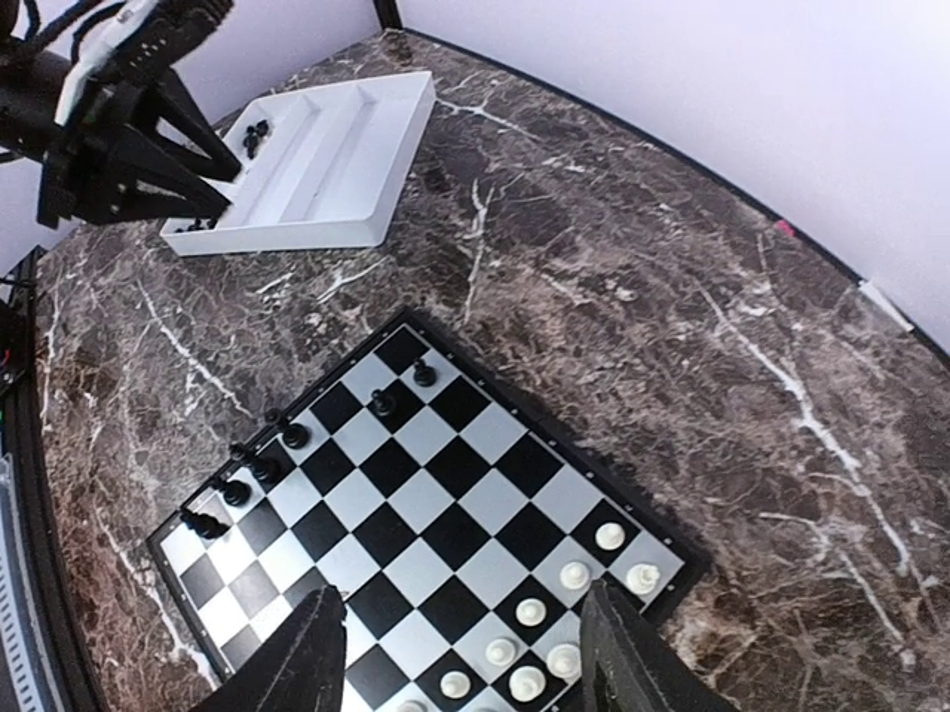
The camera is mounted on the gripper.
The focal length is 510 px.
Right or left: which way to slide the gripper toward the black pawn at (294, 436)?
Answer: left
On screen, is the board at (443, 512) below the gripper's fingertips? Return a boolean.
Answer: false
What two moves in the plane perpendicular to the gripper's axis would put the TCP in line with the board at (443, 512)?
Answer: 12 millimetres to the left, then 129 millimetres down
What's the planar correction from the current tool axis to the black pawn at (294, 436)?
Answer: 116 millimetres to the left, then 108 millimetres down
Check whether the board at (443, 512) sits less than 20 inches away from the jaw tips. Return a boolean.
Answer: true
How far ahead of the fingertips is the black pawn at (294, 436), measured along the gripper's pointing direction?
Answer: 218 millimetres
